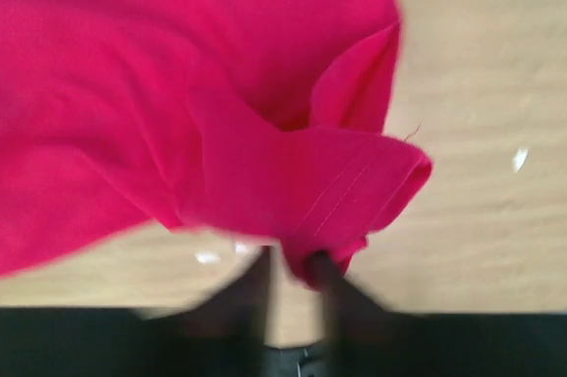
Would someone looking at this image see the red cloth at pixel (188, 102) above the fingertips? Yes
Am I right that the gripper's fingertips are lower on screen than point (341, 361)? No
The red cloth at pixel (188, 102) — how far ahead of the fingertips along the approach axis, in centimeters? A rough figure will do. ~15 centimeters
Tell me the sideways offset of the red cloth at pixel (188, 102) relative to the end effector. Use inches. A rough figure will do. Left by 3 inches
